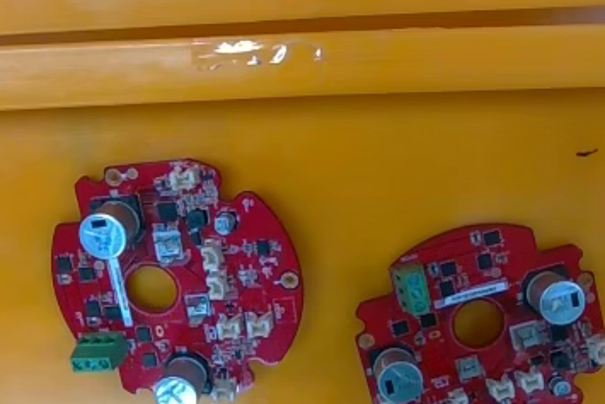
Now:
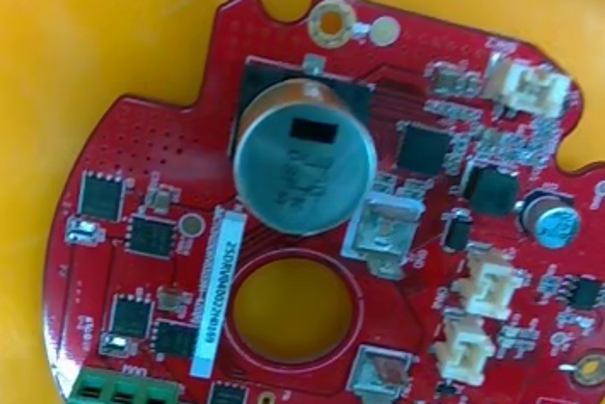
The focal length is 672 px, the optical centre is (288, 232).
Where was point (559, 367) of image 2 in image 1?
[273, 283]
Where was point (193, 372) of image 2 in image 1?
[125, 324]
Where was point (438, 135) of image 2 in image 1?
[170, 203]
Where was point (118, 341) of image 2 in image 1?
[93, 319]
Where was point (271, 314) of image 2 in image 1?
[146, 292]
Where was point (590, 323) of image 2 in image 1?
[274, 259]
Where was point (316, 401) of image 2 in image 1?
[179, 325]
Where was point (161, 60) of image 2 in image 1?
[68, 207]
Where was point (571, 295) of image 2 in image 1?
[258, 250]
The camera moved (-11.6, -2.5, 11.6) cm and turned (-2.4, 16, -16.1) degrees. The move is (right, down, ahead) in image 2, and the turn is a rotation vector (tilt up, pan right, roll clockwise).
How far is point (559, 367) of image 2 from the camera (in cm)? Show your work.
In image 1: (273, 283)
Lens distortion: small
With the camera's turn undone = (273, 283) rotated by (2.4, -16, 16.1) degrees = (71, 223)
Disparity in x = 71 − 559 = -488 px
Pixels from centre = 71 − 288 = -217 px
Depth = (focal length × move right − pixels from centre × move ahead) / disparity = (672 × (-11.6) − (-217) × 11.6) / (-488) = (-7795.2 − (-2517.2)) / (-488) = -5278 / (-488) = 10.8 cm
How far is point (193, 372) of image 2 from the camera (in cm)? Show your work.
In image 1: (125, 324)
Lens distortion: small
With the camera's turn undone = (125, 324) rotated by (2.4, -16, 16.1) degrees = (-109, 222)
Disparity in x = -109 − 193 = -302 px
Pixels from centre = -109 − 288 = -397 px
Depth = (focal length × move right − pixels from centre × move ahead) / disparity = (672 × (-11.6) − (-397) × 11.6) / (-302) = (-7795.2 − (-4605.2)) / (-302) = -3190 / (-302) = 10.6 cm
